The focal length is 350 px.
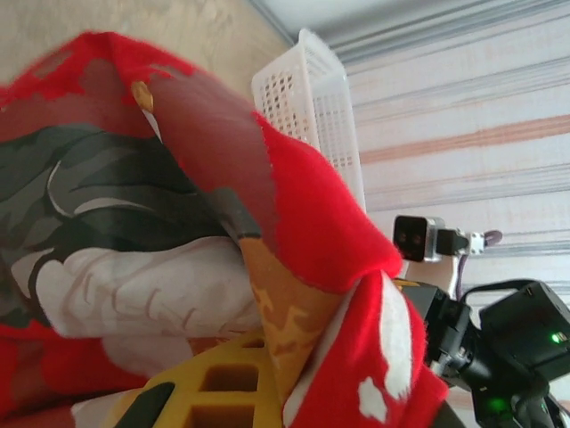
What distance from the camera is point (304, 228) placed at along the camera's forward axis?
0.243 ft

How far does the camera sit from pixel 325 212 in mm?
74

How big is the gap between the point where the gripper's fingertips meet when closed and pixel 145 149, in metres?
0.071

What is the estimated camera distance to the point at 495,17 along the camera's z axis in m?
0.668

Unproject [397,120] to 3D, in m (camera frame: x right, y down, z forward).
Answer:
(0.252, -0.197, 0.749)

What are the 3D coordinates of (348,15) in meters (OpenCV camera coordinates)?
(0.154, -0.448, 0.789)

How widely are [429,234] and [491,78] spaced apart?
1.787ft

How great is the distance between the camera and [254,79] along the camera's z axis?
529mm

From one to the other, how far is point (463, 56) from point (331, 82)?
0.907ft

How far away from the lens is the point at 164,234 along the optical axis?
0.105 metres

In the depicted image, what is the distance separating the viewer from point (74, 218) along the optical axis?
106mm

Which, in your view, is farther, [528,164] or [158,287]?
[528,164]

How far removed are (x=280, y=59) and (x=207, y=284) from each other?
0.462m

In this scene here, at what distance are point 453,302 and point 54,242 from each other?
27.0 cm

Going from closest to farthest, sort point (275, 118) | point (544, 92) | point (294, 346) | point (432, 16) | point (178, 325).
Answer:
point (294, 346) → point (178, 325) → point (275, 118) → point (544, 92) → point (432, 16)

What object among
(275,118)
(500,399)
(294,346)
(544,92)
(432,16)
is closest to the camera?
(294,346)

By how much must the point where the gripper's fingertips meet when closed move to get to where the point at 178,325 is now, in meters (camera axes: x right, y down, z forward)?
(-0.029, -0.003, 0.003)

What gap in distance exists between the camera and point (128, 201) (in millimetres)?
106

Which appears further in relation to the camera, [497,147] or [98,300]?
[497,147]

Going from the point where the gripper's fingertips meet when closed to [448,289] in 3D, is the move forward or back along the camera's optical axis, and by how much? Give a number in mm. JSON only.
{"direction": "forward", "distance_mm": 202}

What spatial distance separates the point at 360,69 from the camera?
777 millimetres

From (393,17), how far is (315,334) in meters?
0.839

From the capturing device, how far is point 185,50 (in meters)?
0.400

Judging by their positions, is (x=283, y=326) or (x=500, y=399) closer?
(x=283, y=326)

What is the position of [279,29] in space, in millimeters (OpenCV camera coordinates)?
(-4, -355, 675)

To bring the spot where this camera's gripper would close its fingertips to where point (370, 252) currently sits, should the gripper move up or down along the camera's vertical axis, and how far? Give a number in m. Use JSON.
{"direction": "up", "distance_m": 0.026}

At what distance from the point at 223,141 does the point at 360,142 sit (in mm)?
733
